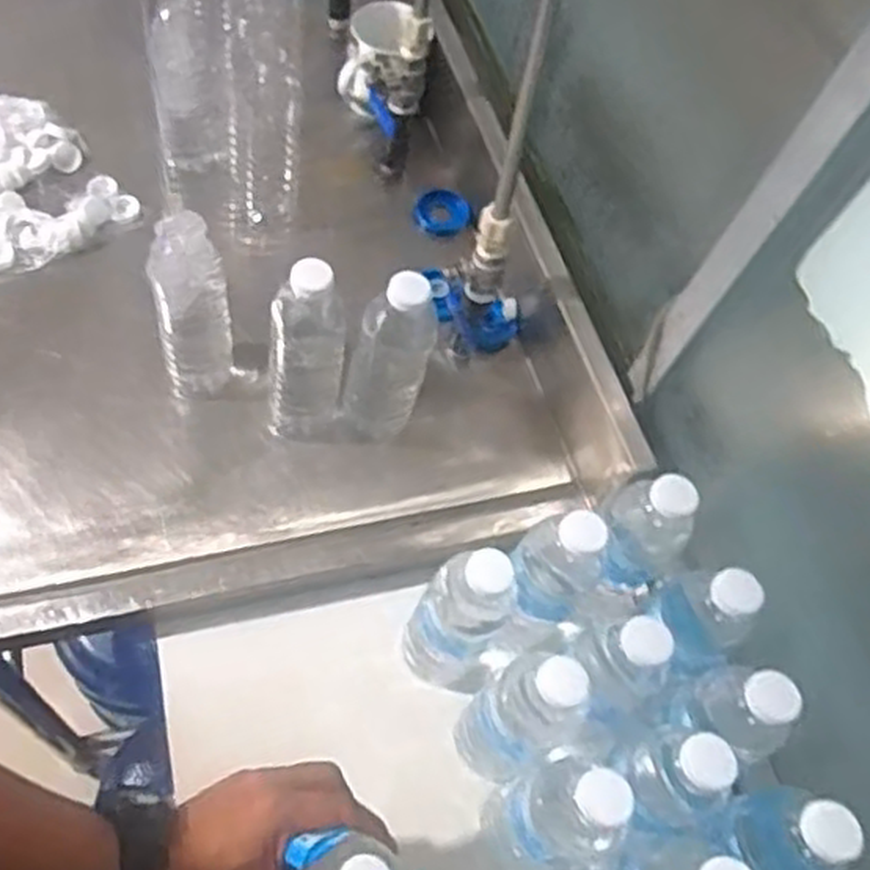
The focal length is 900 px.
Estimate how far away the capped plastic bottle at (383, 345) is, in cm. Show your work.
Opposite edges: (417, 271), (364, 441)
Physical size ≈ 14.7 cm
Apparent size = √((417 − 364)² + (441 − 271)²) = 178 px
Depth = focal length × physical size ÷ apparent size = 900 × 14.7 ÷ 178 = 74.3 cm
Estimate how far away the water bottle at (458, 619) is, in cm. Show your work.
Opposite edges: (496, 548), (426, 683)
Physical size ≈ 11.5 cm
Apparent size = √((496 − 426)² + (683 − 548)²) = 152 px
Depth = focal length × physical size ÷ apparent size = 900 × 11.5 ÷ 152 = 68.1 cm
